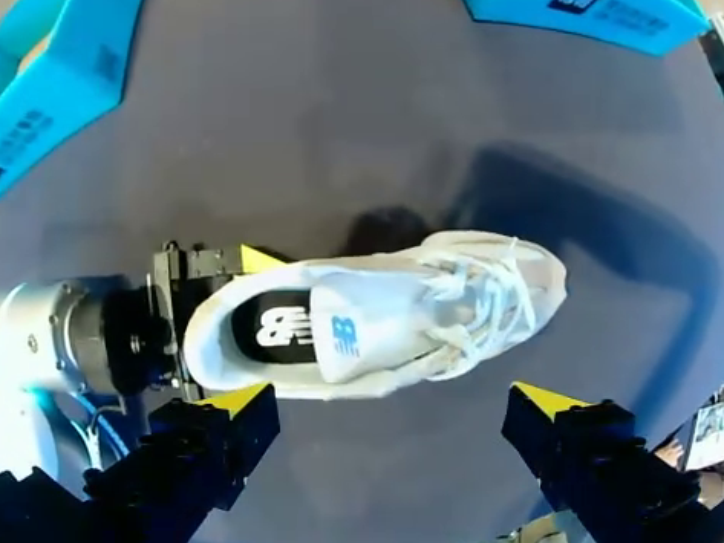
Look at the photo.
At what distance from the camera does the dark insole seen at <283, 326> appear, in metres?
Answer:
0.235 metres
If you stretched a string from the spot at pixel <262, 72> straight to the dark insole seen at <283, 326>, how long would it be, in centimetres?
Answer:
23.9 centimetres
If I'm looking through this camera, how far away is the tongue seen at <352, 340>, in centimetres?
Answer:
18.4 centimetres
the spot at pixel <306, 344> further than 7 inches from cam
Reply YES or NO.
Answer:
YES
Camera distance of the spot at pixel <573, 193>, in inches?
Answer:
10.9 inches
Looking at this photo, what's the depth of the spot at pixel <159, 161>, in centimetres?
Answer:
26.3 centimetres
